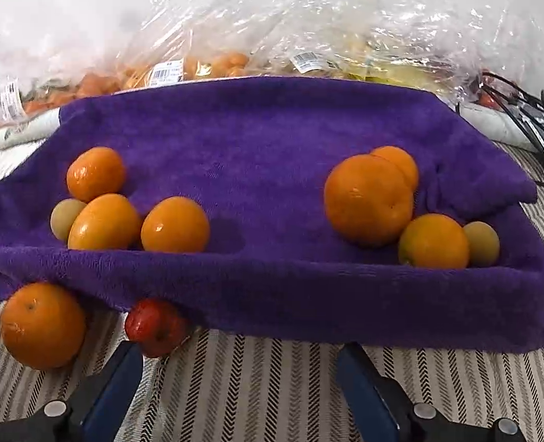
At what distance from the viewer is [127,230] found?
0.479 feet

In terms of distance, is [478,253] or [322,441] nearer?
[322,441]

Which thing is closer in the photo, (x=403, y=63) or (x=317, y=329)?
(x=317, y=329)

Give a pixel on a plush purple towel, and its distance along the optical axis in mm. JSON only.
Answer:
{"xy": [265, 141], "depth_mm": 234}

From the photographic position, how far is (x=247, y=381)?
4.38 inches

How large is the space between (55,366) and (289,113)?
0.245 m

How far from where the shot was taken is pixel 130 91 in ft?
0.868

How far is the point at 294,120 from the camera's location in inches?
9.99

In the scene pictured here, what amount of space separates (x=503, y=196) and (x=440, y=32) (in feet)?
0.666

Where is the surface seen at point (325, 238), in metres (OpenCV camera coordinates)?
(0.027, 0.008, 0.158)

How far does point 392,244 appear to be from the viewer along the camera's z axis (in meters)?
0.147

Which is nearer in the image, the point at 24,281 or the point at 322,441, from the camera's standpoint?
the point at 322,441

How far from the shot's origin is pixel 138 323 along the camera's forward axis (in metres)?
0.108

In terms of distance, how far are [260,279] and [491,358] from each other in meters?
0.115

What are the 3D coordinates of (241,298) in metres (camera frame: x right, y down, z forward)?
(-0.011, 0.028, 0.112)

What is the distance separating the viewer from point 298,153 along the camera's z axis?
22.0cm

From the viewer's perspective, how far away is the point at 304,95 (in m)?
0.256

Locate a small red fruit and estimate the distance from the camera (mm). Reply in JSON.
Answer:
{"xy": [155, 327], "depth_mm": 109}

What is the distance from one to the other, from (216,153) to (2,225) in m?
0.162
